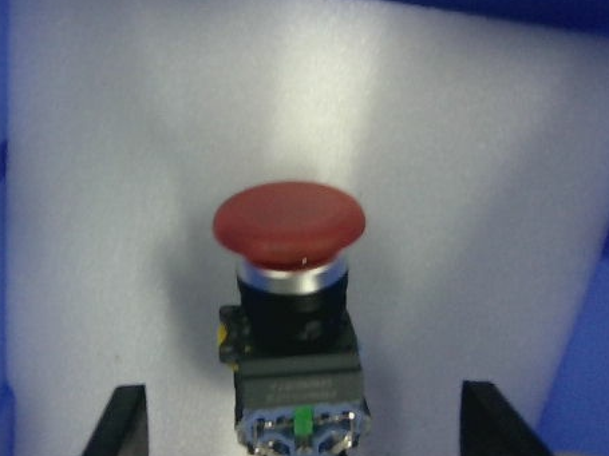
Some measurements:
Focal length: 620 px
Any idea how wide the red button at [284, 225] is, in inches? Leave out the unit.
1.7
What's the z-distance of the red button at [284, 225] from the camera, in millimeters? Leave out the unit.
158
